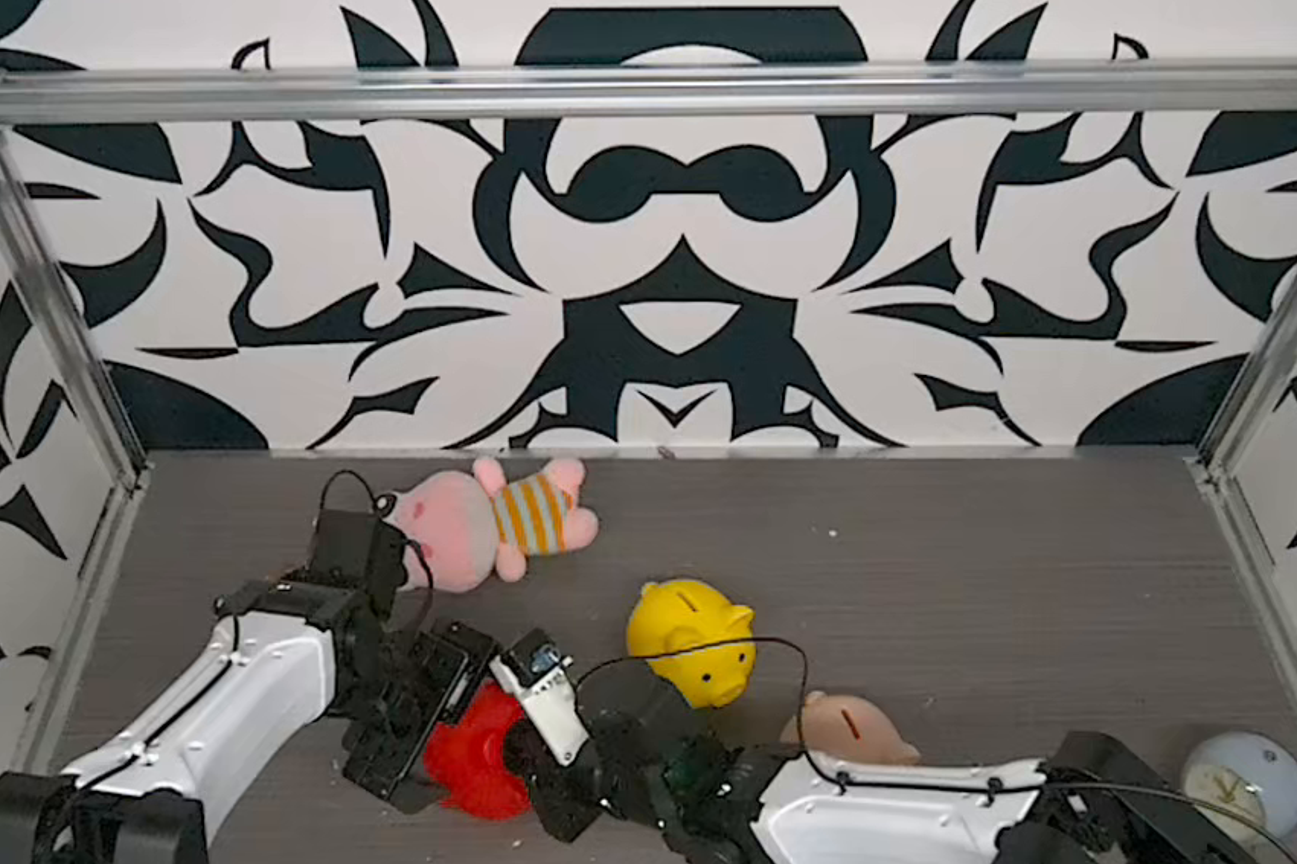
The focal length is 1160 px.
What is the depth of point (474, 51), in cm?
94.0
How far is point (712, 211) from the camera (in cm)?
104.1
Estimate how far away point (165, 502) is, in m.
1.22
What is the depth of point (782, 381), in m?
1.20
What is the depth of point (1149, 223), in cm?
107.1
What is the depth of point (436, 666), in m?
0.84
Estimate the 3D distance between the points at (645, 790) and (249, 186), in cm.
66.6
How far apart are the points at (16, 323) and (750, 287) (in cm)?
69.2
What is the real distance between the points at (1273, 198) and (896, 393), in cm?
37.5
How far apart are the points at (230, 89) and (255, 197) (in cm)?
10.3
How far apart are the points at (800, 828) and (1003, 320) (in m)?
0.69
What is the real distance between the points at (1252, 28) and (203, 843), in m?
0.98
